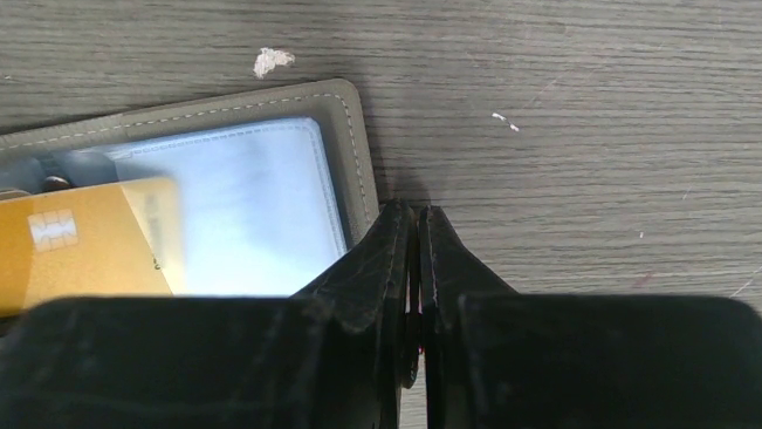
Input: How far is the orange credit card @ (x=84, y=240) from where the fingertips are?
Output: 3.3 in
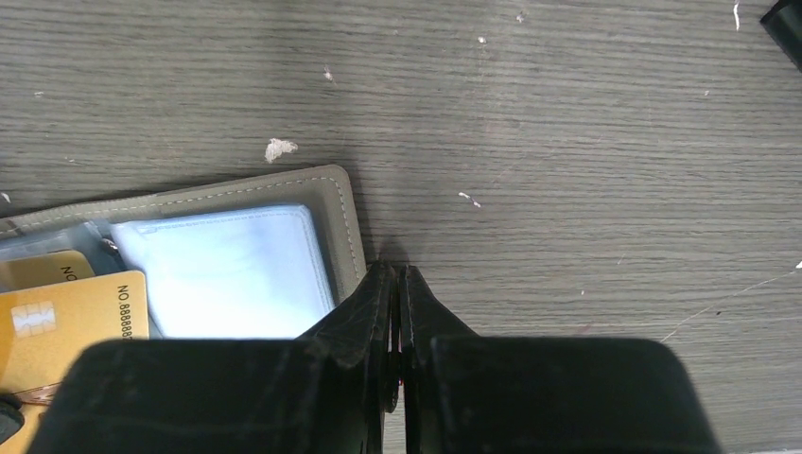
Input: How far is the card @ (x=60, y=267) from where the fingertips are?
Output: 4.1 in
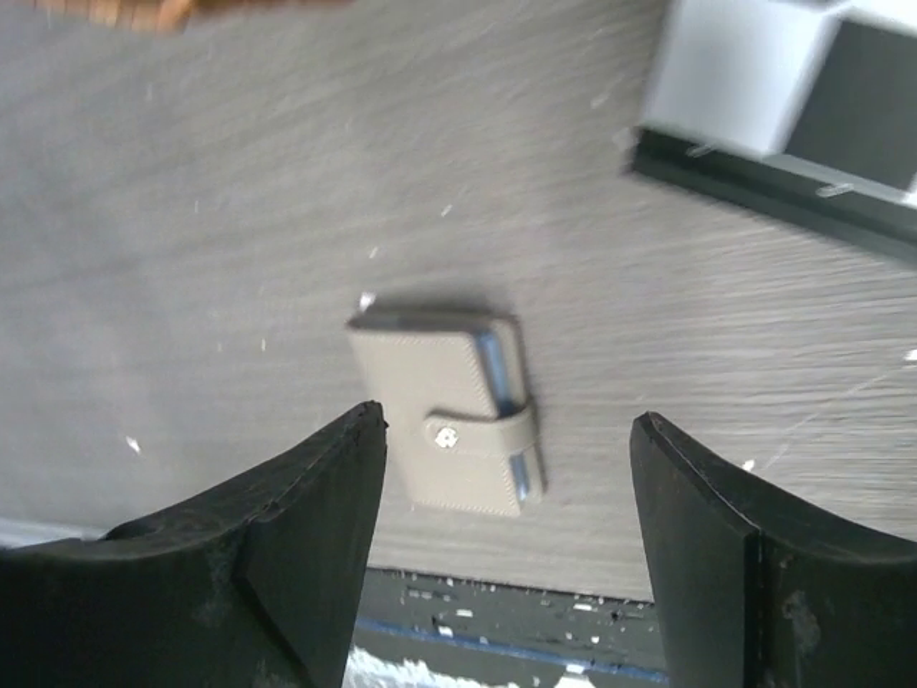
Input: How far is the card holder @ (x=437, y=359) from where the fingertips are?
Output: 5.4 in
